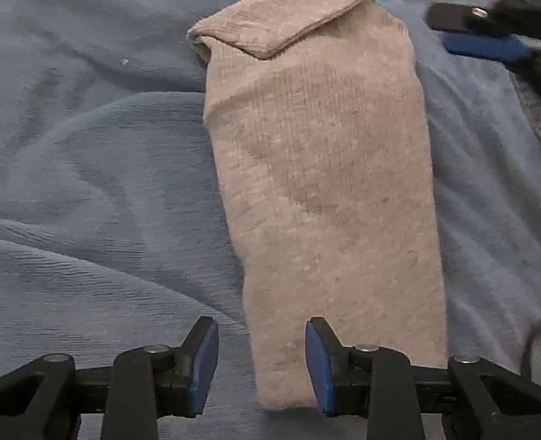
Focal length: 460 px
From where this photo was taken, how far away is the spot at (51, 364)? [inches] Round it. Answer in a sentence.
The spot at (51, 364) is at a depth of 4 inches.
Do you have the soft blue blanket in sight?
yes
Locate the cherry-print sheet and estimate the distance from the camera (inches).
I can't tell, because I don't see any cherry-print sheet.
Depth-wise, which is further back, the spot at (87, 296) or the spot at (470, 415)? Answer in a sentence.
From the camera's viewpoint, the farther of the spot at (87, 296) and the spot at (470, 415) is the spot at (87, 296).
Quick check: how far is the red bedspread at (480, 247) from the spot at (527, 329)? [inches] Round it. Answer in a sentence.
I can't tell, because I don't see any red bedspread.
